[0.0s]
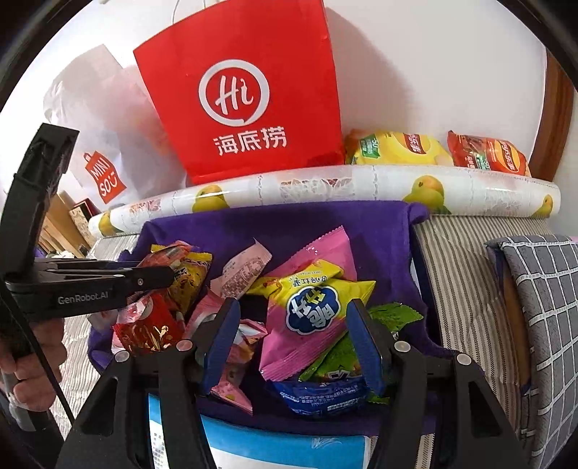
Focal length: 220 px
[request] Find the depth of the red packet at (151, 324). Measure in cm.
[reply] 14.4cm
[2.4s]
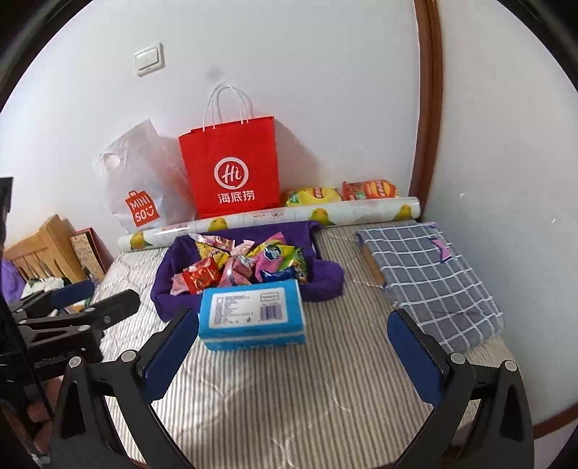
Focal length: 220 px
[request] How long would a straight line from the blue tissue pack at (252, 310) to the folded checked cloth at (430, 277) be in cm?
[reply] 33.8cm
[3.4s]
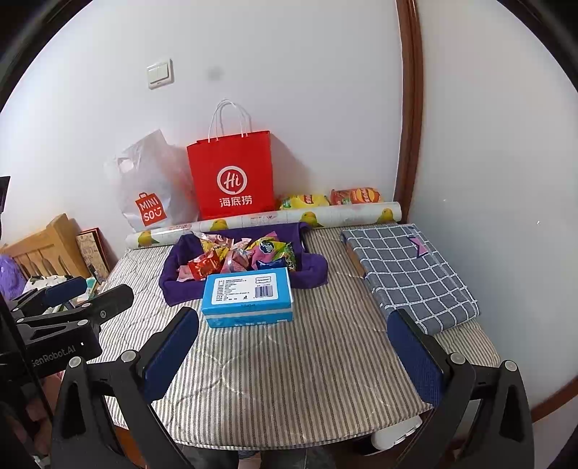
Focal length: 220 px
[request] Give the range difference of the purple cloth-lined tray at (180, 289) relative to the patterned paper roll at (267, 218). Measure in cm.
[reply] -18.5cm
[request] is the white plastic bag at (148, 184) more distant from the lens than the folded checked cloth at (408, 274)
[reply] Yes
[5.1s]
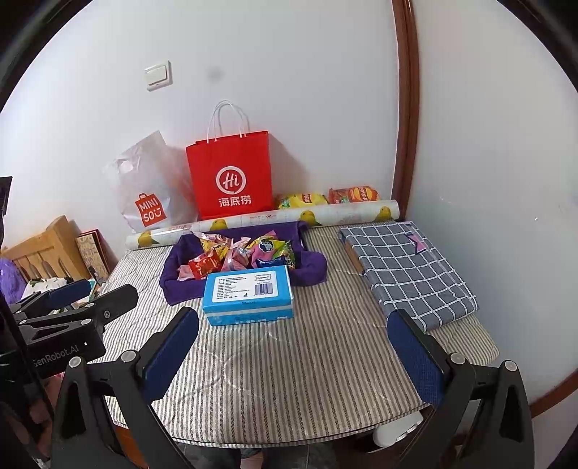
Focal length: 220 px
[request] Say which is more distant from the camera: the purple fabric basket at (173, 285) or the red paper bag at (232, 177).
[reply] The red paper bag
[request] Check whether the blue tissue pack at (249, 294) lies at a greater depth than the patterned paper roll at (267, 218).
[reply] No
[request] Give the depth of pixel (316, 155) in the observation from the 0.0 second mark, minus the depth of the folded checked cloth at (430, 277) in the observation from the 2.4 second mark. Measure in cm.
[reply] -12.8cm
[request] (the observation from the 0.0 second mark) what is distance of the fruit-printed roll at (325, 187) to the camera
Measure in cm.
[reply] 22.2cm
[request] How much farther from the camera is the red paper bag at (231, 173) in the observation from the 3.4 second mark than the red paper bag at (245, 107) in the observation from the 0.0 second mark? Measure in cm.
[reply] 35.8cm
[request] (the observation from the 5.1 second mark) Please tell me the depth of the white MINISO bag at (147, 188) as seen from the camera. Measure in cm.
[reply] 51.8cm
